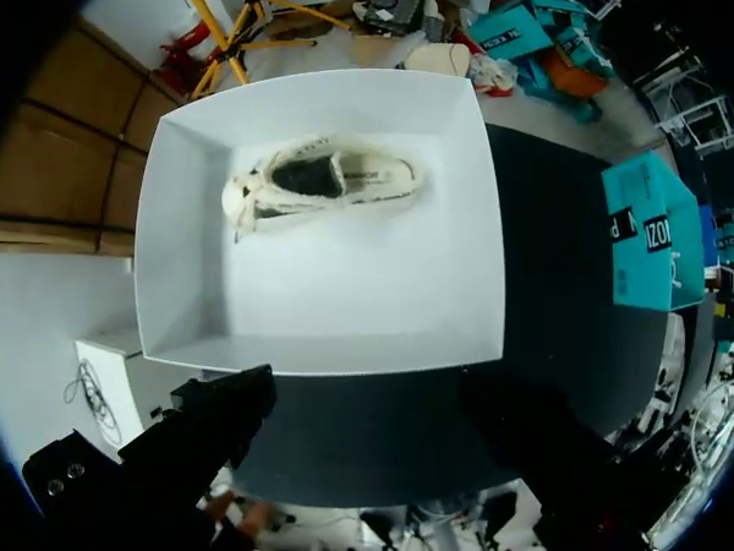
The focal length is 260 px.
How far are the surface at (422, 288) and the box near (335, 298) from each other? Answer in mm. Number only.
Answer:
118
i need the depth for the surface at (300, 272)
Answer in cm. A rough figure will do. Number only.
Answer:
34
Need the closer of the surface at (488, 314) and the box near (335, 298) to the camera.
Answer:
surface at (488, 314)
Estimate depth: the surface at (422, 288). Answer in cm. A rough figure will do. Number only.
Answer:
35
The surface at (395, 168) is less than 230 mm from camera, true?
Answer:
Nope
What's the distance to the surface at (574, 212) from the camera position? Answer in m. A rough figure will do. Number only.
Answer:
0.35
